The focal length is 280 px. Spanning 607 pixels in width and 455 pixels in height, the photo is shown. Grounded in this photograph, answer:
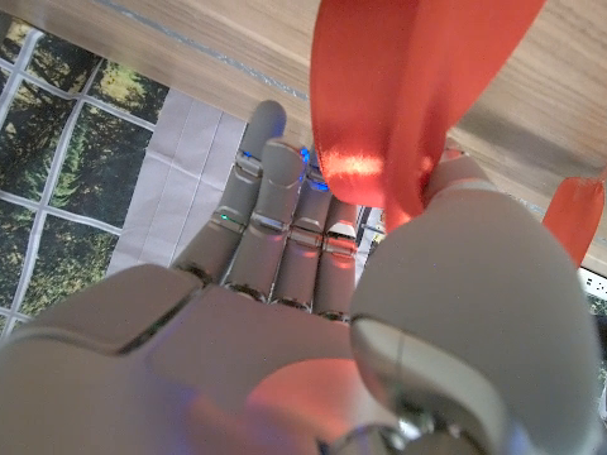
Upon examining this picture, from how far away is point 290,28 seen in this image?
0.23 metres

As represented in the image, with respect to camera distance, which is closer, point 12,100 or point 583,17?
point 583,17

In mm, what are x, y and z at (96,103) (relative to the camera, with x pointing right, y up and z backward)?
(-377, 211, -570)

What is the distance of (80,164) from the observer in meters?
0.57

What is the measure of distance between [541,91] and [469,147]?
11.6 centimetres

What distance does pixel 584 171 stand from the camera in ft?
0.77

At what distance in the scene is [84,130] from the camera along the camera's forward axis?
57.0 cm

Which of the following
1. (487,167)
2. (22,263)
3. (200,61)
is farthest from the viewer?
(22,263)

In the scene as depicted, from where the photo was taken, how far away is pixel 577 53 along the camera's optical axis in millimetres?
139

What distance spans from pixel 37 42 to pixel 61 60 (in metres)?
0.04

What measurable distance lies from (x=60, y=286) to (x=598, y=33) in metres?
0.79

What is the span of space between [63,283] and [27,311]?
3.11 inches

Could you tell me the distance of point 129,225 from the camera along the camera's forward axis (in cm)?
59.2

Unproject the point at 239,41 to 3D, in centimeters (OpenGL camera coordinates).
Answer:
(-6.0, 16.7, -28.7)

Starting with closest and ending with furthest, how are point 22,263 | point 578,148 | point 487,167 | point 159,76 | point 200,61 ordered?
point 578,148
point 487,167
point 200,61
point 159,76
point 22,263

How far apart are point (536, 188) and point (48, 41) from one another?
0.82 meters

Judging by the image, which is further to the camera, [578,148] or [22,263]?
[22,263]

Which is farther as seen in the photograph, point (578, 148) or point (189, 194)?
point (189, 194)

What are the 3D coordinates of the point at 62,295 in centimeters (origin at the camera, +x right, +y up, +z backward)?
(-45.8, -12.1, -58.9)

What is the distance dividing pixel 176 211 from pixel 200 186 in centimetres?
6.7

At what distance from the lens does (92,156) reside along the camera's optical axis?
1.886 feet

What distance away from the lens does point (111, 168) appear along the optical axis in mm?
580

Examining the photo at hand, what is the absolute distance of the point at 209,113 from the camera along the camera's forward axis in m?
0.59
